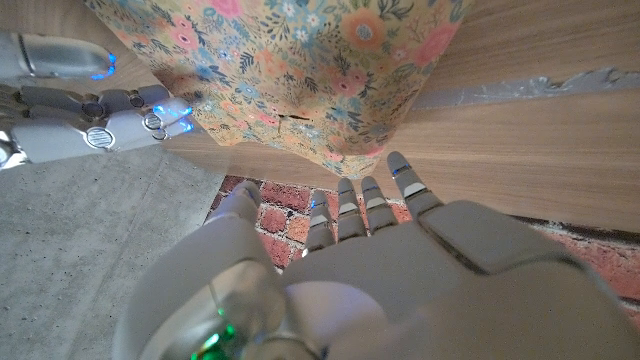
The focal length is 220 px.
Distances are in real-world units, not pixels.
Measure how far point x=553, y=33 and point x=552, y=53 are from each other. -> 1.3 centimetres.
Measure how far point x=247, y=170 and point x=195, y=160 are from each other. -> 23.1 centimetres.
Measure how far point x=299, y=44 and point x=278, y=141 are from each other. -> 15.6 centimetres.
So how far away from us is point x=463, y=244 in this picture? -> 6.2 centimetres.
What distance is point x=278, y=141 from the camera at? -> 28.2 centimetres.
Give the depth of point x=195, y=160 relative to the camera. -> 73.3 centimetres.
Depth reading at point x=299, y=44? -> 13.3 centimetres.
How far from the camera would you say point x=247, y=170 is? -> 62.8 centimetres.
